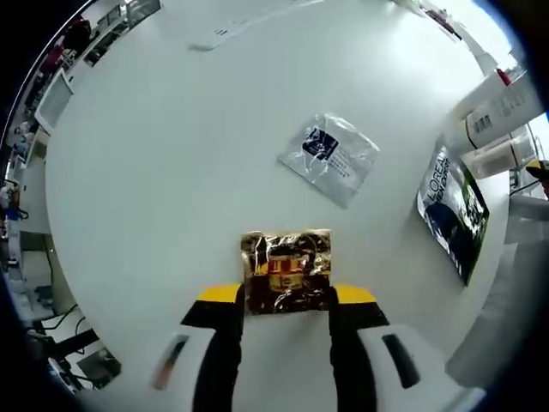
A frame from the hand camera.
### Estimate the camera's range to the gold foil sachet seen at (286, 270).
11.1 centimetres.

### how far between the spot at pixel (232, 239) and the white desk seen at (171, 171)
7.9 centimetres.

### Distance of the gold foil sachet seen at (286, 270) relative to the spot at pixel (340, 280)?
4.5 centimetres.

